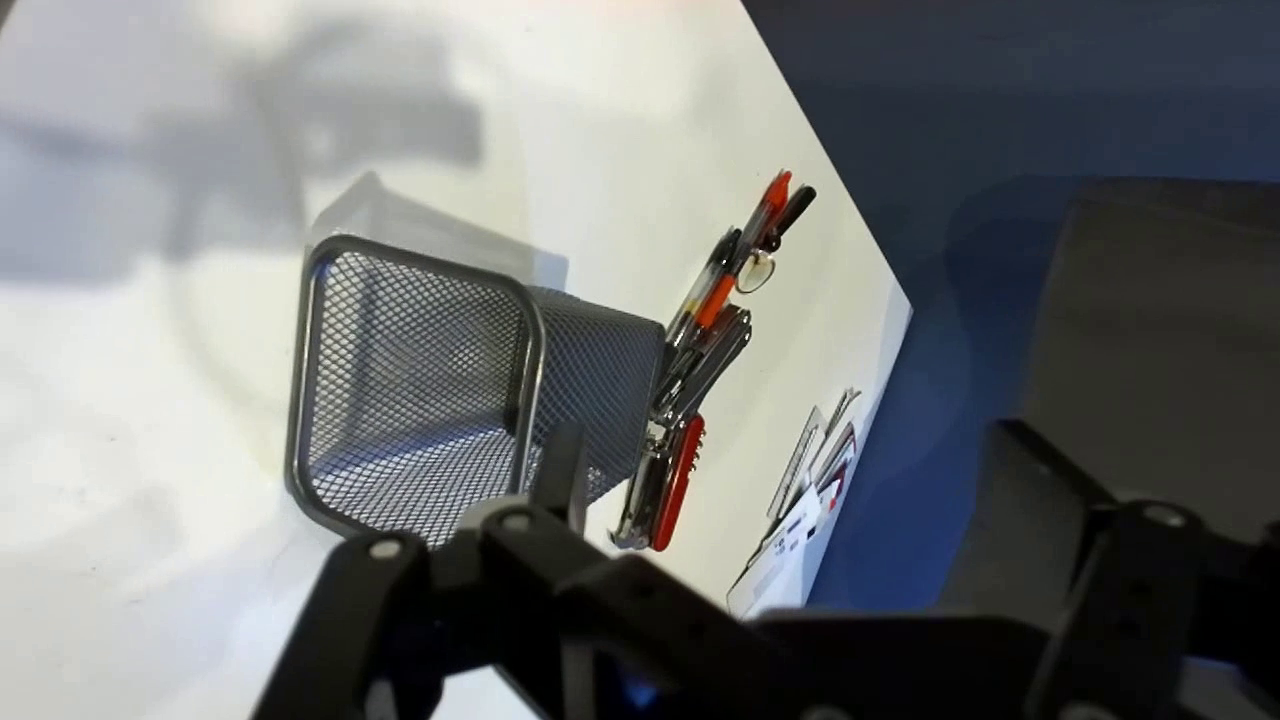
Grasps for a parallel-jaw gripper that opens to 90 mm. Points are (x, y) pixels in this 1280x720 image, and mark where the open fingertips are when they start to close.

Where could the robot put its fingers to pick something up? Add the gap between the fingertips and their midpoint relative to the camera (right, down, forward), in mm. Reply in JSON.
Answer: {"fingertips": [[515, 413], [558, 265]], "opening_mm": 58, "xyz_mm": [-40, -9, 274]}

